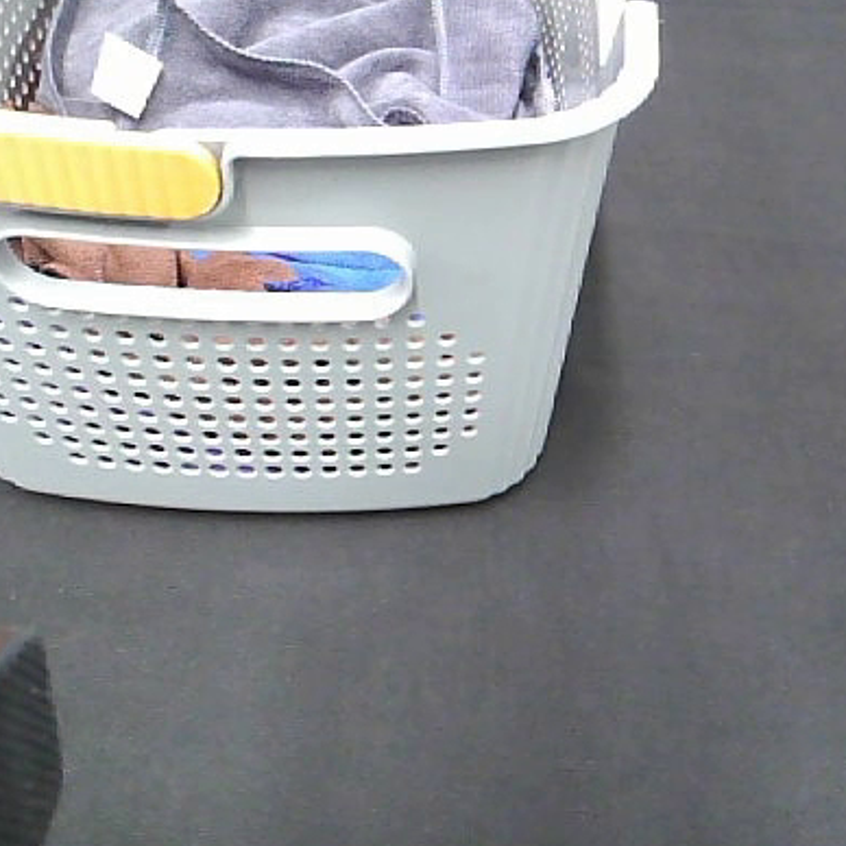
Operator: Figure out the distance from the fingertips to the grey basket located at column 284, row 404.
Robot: about 25.1 cm
